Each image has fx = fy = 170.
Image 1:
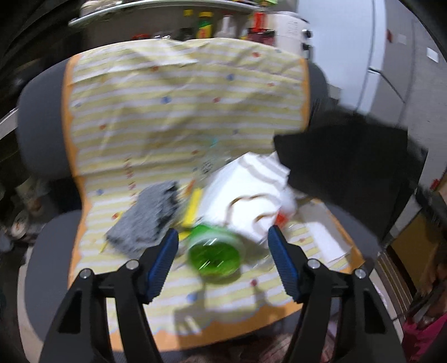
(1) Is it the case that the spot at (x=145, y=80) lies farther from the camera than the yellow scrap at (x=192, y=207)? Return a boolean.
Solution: true
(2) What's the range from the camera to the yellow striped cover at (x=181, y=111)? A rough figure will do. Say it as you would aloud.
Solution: thirty centimetres
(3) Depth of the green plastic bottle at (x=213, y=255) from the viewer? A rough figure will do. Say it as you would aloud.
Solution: nineteen centimetres
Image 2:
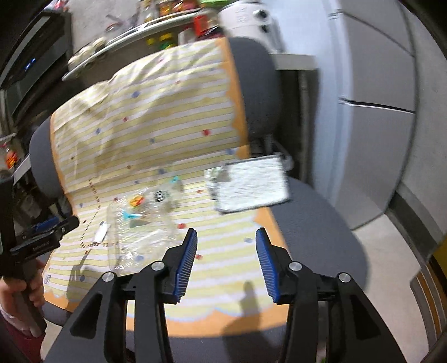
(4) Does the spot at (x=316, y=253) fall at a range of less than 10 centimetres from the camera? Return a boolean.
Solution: false
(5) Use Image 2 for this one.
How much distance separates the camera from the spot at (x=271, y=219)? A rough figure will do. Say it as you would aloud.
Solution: twenty-five centimetres
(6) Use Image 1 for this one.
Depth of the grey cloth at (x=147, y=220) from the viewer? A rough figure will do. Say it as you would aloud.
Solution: twenty-two centimetres
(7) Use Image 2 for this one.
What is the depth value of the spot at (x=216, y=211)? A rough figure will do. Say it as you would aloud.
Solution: thirty centimetres
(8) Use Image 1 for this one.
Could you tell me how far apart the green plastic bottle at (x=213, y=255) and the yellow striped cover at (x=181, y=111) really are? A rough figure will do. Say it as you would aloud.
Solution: twenty-six centimetres
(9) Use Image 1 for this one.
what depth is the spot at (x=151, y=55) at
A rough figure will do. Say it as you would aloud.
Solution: twenty-three centimetres
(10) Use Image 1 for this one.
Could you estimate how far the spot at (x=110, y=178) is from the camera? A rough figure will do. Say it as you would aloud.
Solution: thirty-three centimetres
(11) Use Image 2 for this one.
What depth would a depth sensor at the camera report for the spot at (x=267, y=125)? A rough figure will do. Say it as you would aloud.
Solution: thirty-six centimetres
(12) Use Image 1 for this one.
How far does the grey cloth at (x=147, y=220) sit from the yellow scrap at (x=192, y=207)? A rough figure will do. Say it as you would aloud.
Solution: eight centimetres
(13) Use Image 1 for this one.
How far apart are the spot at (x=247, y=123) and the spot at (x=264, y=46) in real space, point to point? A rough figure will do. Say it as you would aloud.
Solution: nineteen centimetres
